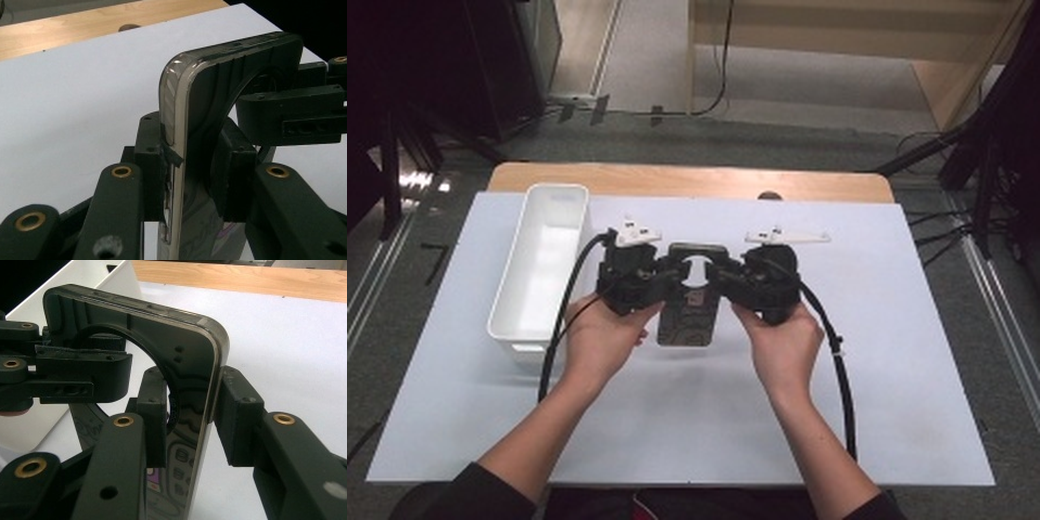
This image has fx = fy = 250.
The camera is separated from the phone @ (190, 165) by 8.5 centimetres.
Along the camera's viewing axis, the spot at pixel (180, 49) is 37.3 centimetres out.
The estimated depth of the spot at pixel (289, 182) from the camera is 7.2 centimetres.
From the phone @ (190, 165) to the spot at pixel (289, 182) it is 3.0 centimetres.
